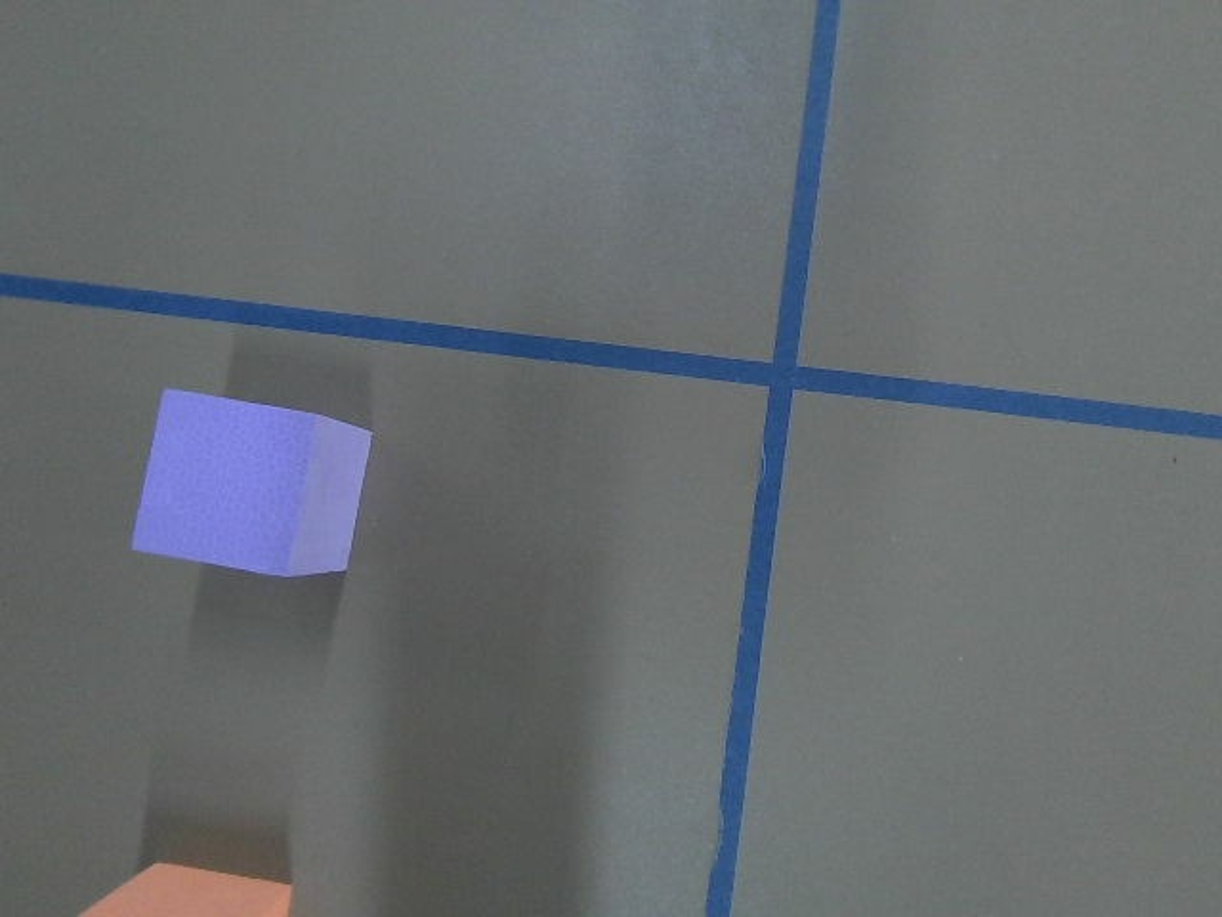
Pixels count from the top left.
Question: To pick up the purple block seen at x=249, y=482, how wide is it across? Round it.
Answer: 8 centimeters

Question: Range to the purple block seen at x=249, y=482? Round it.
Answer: 32 centimeters

